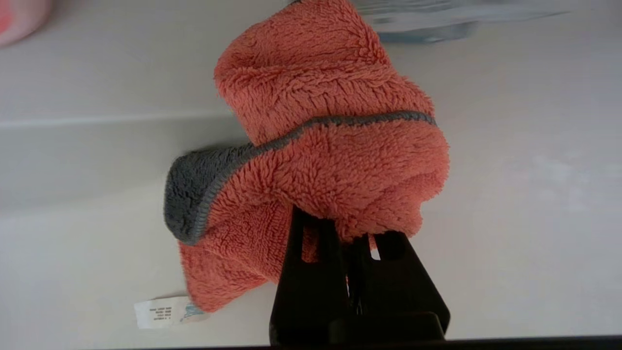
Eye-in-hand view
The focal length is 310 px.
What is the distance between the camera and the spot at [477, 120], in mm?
208 millimeters
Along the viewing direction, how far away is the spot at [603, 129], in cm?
21.4 centimeters
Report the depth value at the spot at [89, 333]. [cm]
28.0 centimeters
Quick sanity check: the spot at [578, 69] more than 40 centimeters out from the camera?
no
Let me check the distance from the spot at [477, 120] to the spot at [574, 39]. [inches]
3.5 inches
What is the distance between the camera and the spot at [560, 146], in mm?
212 millimeters
